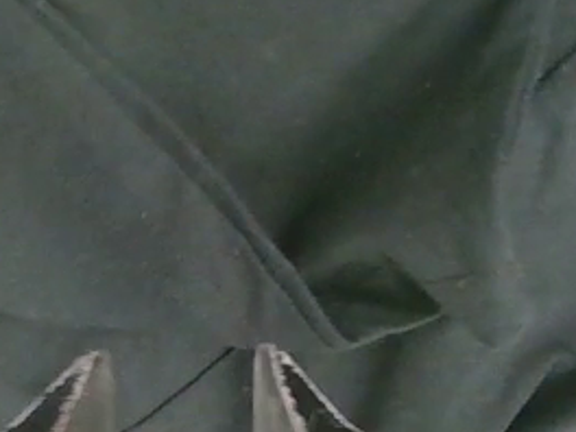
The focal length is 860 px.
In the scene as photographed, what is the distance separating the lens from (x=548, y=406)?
0.231 meters

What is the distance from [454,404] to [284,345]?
0.049 metres

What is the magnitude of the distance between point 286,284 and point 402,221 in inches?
1.15

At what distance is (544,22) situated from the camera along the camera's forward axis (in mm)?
188

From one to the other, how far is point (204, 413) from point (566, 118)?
4.48 inches

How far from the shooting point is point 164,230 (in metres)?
0.194

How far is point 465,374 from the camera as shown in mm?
216

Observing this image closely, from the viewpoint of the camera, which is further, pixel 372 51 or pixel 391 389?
pixel 391 389

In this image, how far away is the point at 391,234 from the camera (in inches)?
7.47

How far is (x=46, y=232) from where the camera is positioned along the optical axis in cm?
19.3

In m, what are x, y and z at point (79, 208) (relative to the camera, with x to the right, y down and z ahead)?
(-0.048, -0.002, 0.192)

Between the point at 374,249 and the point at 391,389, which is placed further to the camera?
the point at 391,389

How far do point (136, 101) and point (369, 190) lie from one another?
0.183 ft

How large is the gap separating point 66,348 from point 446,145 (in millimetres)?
103

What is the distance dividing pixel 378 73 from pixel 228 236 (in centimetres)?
5.0

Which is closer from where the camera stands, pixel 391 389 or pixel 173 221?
pixel 173 221

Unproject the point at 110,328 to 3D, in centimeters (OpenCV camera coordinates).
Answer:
(-4.4, 2.8, 20.6)

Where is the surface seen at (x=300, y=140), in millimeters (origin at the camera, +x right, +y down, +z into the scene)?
(2, -17, 203)

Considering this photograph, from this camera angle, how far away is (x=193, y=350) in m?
0.218

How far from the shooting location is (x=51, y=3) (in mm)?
181

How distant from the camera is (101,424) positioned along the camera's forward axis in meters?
0.130
